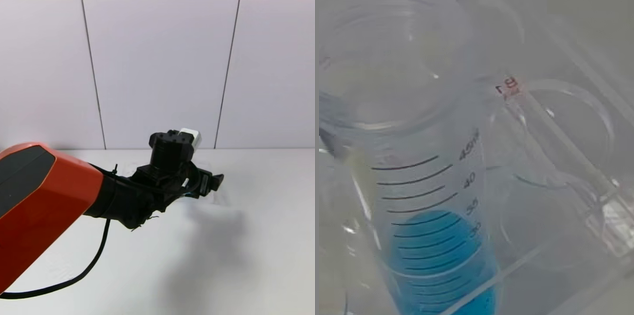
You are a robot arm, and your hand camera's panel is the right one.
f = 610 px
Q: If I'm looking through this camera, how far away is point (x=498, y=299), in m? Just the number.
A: 0.21
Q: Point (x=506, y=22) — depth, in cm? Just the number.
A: 27
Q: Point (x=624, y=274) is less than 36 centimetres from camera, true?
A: yes
